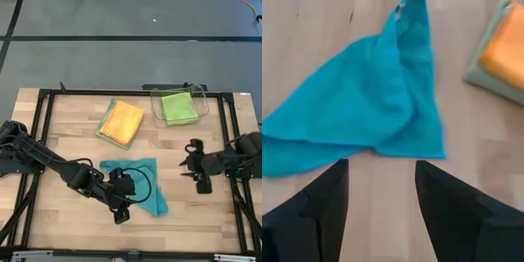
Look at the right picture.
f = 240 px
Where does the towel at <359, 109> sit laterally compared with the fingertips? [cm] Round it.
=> The left-right offset of the towel at <359, 109> with respect to the end effector is 2 centimetres to the left.
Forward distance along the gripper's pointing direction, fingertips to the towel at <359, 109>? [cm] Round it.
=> Measured along the approach axis, the fingertips are short of the towel at <359, 109> by 22 centimetres.
